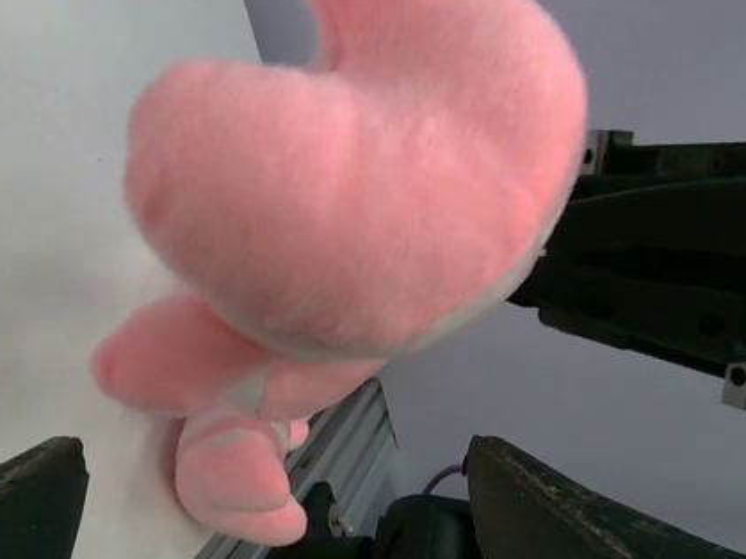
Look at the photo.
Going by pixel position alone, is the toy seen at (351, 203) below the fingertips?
no
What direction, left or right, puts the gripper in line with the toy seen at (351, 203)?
right
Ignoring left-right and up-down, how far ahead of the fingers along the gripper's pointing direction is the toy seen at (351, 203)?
1 centimetre
